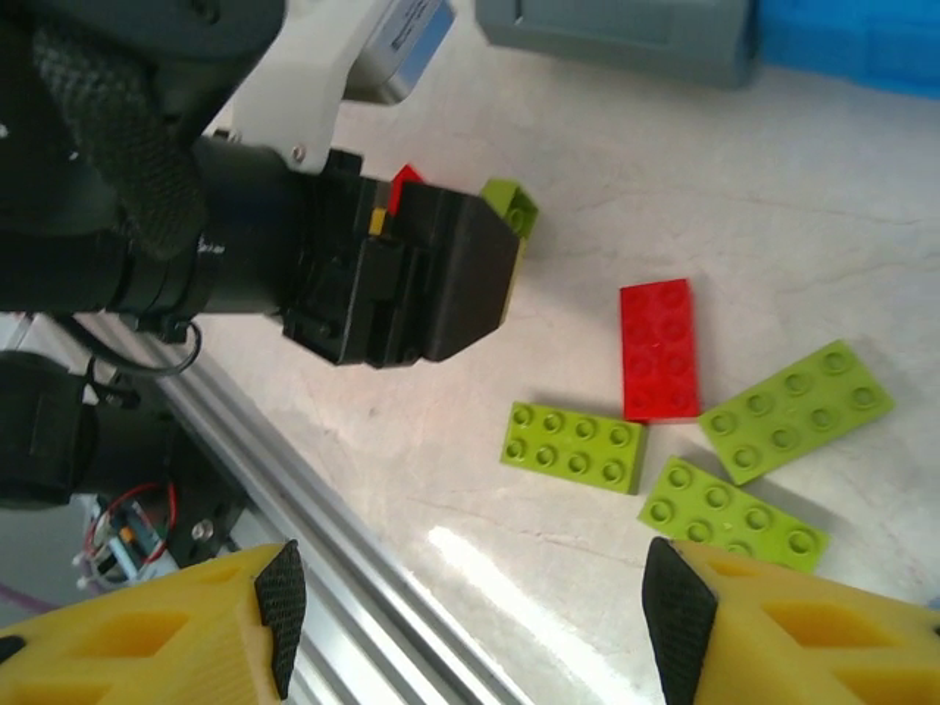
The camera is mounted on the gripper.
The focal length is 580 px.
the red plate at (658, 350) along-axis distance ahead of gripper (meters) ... 0.17
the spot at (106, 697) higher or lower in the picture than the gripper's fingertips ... lower
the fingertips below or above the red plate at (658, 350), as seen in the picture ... below
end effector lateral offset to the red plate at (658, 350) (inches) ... 3 to the right
